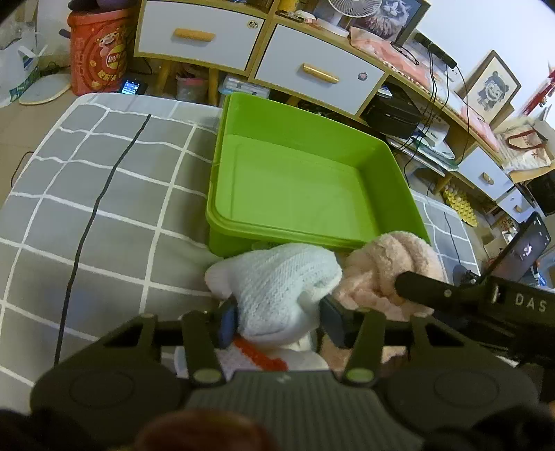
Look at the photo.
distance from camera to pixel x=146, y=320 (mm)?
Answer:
~81 mm
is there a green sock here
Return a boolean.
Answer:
False
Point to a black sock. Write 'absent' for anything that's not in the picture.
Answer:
absent
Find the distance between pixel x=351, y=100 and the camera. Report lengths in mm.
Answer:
~745 mm
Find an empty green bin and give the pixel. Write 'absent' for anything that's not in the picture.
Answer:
x=295, y=187
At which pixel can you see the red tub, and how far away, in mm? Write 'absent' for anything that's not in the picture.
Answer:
x=97, y=59, 551 mm
